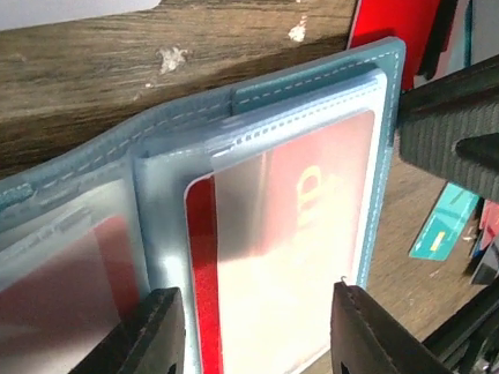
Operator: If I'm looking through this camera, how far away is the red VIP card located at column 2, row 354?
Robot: 7.4 cm.
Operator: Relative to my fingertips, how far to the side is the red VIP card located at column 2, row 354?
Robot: Probably 4.3 cm left.
